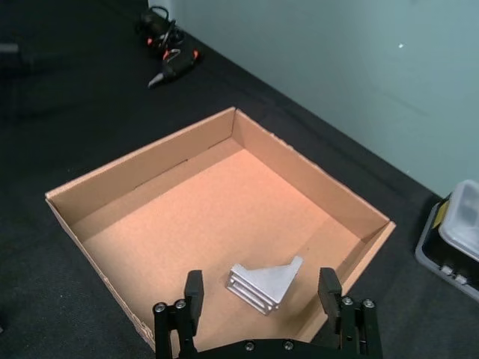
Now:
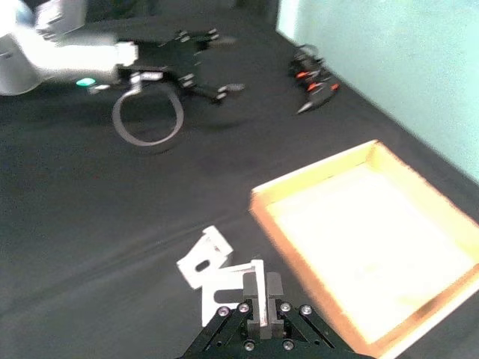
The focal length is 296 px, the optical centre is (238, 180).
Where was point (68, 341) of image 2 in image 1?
out of view
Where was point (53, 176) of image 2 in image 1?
out of view
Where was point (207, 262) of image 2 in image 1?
out of view
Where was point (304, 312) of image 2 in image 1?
on the gripper
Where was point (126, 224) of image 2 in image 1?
out of view
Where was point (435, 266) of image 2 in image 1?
[312, 252]
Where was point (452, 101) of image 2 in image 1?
[332, 65]
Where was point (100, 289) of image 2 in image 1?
out of view
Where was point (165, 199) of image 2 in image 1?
out of view
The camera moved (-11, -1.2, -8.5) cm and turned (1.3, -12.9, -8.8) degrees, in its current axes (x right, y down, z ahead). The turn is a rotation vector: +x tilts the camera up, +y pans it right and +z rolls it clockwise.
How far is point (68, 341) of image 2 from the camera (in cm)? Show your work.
Same point in image 1: out of view, so can't triangulate
Depth by eye ≈ 25.3 cm
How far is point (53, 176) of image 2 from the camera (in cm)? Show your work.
Same point in image 1: out of view, so can't triangulate
Depth by eye ≈ 36.5 cm
